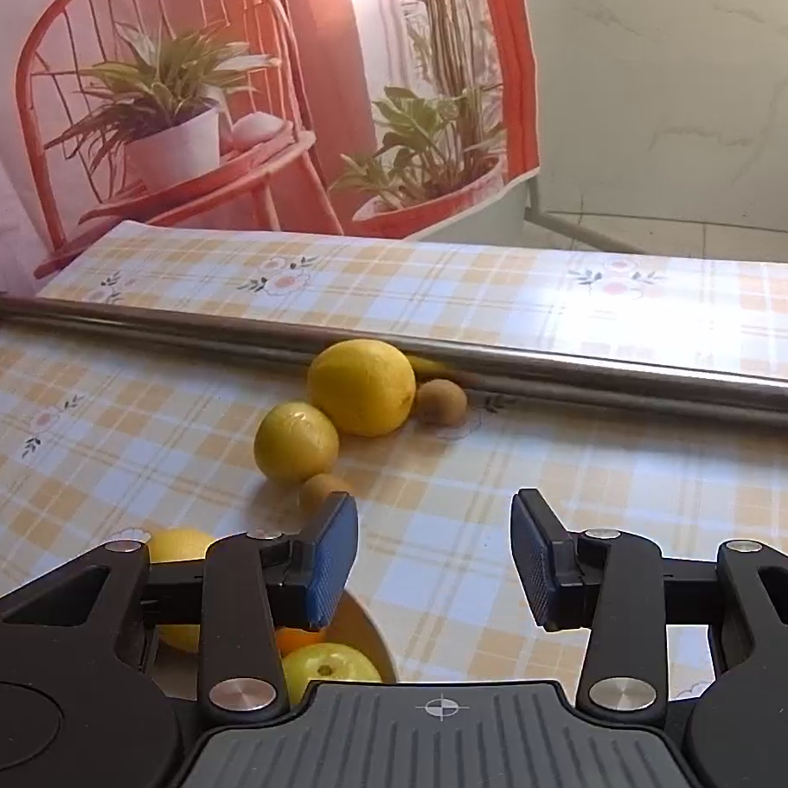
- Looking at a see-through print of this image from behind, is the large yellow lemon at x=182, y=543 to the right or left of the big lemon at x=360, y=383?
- right
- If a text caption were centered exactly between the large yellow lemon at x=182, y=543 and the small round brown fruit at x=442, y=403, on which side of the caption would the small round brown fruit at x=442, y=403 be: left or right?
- right
